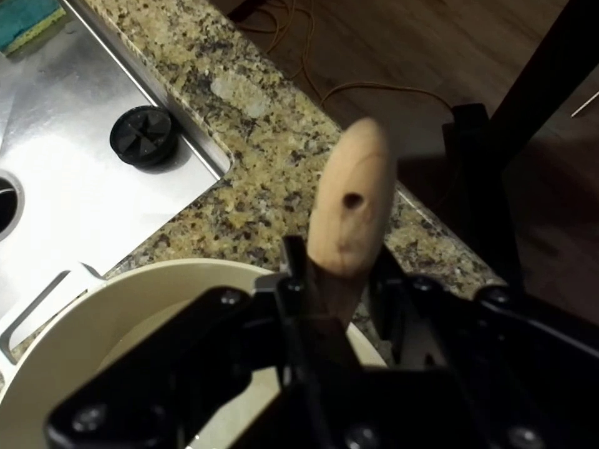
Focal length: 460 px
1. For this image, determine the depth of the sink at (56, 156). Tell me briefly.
Around 625 mm.
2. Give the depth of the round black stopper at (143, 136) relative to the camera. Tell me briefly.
Roughly 576 mm.
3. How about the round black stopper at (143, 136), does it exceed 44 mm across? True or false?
True
